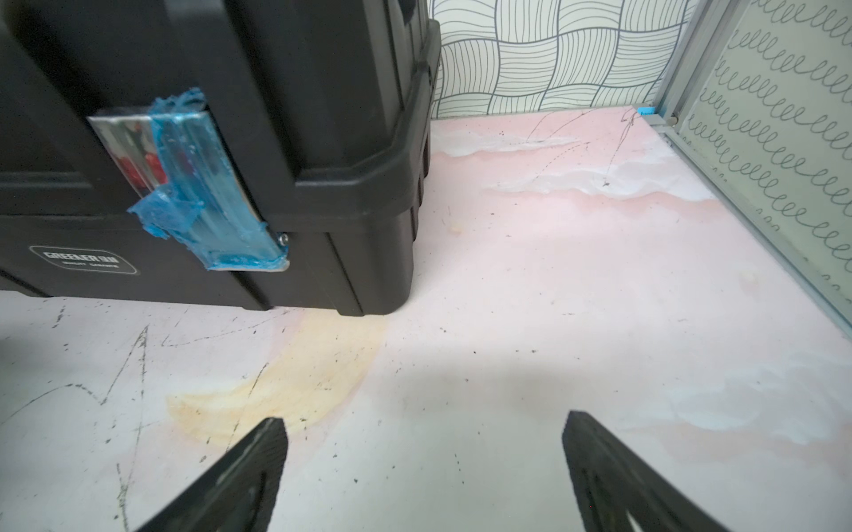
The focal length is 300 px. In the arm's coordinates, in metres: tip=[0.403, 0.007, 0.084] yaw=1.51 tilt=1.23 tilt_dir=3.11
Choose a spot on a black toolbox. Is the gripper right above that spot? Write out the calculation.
Black toolbox: at (315, 76)
Going straight down, the gripper lands at: (432, 478)
Gap right in the picture ≈ -0.029 m
Gap up in the picture ≈ 0.072 m
Picture right, in the arm's axes = (cos(yaw), sin(yaw)) = (cos(1.51), sin(1.51)) = (0.061, 0.998)
Picture up, in the arm's axes = (-sin(yaw), cos(yaw)) = (-0.998, 0.061)
Move = gap right × picture right + gap up × picture up = -0.029 × (0.061, 0.998) + 0.072 × (-0.998, 0.061) = (-0.074, -0.025) m
Target = tip + move = (0.403, 0.007) + (-0.074, -0.025) = (0.329, -0.018) m
Distance to move = √((-0.074)² + (-0.025)²) = 0.078 m
Lined up (within 0.02 m)? 0.078 ≥ 0.02, so no
